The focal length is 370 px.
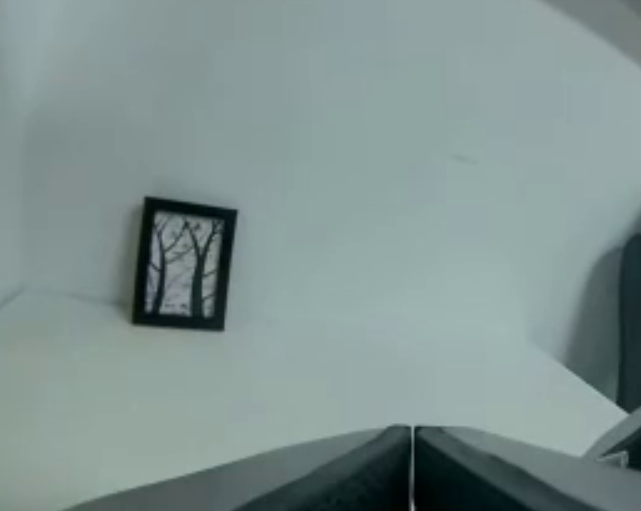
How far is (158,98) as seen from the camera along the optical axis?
0.42 meters

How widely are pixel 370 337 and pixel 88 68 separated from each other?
0.50 metres

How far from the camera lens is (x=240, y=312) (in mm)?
510

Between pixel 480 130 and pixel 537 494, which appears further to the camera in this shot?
pixel 480 130

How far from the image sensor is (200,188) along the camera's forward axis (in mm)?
462

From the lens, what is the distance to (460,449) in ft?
0.28

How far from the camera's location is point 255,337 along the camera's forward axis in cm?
48.2

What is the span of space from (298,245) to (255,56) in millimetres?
242

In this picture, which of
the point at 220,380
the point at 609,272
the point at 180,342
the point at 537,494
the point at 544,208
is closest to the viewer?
the point at 537,494

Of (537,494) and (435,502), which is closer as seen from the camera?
(537,494)

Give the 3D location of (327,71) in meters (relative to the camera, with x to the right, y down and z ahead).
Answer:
(0.003, -0.230, 0.444)

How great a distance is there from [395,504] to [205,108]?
17.70 inches

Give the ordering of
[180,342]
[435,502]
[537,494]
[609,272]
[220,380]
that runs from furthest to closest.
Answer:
[609,272], [180,342], [220,380], [435,502], [537,494]

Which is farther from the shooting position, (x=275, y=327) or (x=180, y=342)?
(x=275, y=327)

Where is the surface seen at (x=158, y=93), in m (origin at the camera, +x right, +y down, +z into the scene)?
(-0.196, -0.187, 0.424)

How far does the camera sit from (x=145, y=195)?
1.434 ft

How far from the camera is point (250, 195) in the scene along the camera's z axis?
47.4 cm

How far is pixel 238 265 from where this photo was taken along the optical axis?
0.49 metres

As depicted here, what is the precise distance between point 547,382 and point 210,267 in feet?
1.62

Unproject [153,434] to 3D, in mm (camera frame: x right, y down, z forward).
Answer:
(-141, 145, 294)

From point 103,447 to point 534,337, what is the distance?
665mm

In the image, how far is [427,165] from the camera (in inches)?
19.55

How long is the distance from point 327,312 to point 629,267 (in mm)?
550
